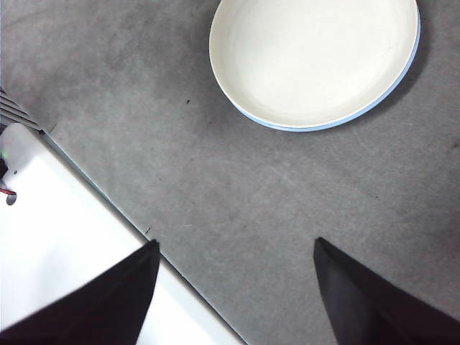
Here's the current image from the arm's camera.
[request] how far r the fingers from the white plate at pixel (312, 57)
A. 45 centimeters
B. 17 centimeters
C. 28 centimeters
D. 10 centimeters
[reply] C.
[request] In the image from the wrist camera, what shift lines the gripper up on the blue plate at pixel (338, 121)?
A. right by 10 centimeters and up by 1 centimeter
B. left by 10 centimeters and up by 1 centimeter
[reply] A.
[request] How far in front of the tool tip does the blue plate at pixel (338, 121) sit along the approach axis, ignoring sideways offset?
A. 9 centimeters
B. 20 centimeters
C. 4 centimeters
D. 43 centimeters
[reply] B.
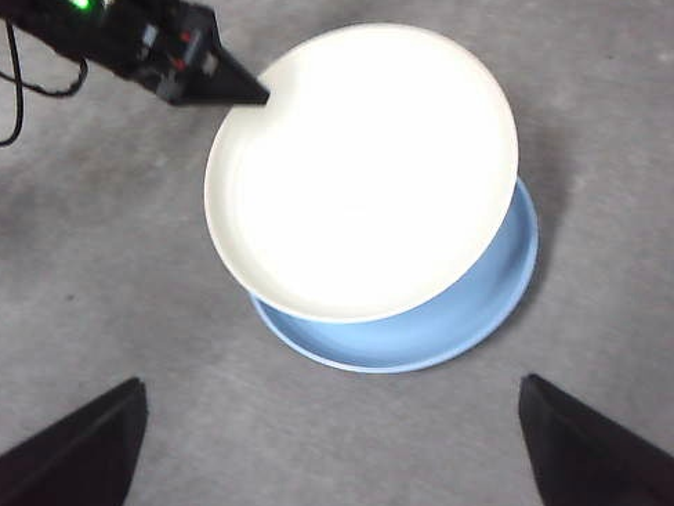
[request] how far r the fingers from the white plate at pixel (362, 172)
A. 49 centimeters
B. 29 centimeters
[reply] B.
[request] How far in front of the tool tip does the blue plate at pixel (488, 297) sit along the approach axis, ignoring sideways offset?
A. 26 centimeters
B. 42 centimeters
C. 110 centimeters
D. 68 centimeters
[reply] A.
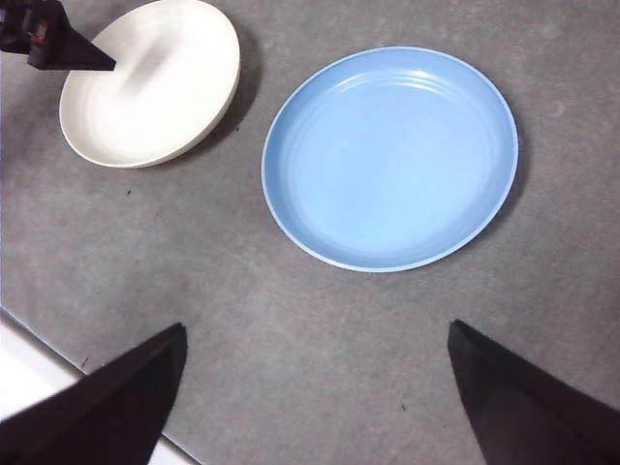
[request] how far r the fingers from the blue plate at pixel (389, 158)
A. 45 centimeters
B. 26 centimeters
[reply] B.
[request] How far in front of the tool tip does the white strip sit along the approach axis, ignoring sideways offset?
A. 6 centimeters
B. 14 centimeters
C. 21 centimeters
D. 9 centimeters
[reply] C.
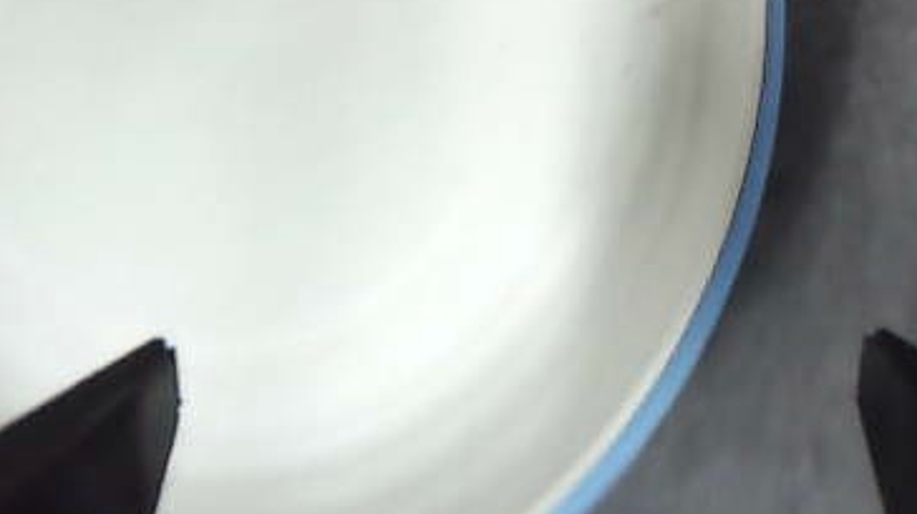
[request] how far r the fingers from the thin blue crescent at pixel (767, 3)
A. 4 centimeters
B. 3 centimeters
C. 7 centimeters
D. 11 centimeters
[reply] C.
